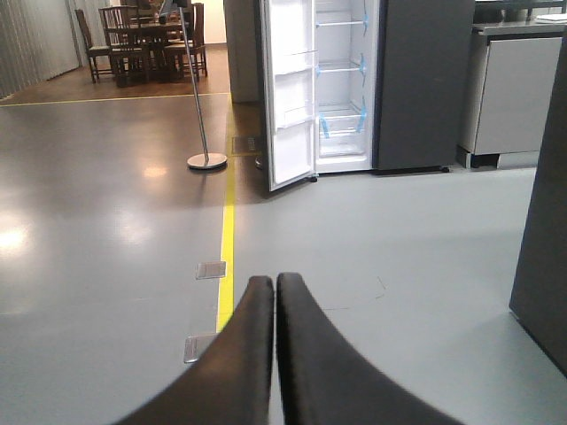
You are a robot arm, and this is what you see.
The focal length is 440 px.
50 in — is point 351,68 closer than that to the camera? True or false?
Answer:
False.
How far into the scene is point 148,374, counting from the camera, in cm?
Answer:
It's about 128.9 cm away.
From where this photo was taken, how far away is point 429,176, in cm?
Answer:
It's 252.7 cm away.
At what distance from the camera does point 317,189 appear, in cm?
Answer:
Estimated at 244.3 cm.
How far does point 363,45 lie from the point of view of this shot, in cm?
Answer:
Maybe 249.0 cm.
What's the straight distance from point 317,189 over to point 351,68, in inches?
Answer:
Close to 33.0 in.
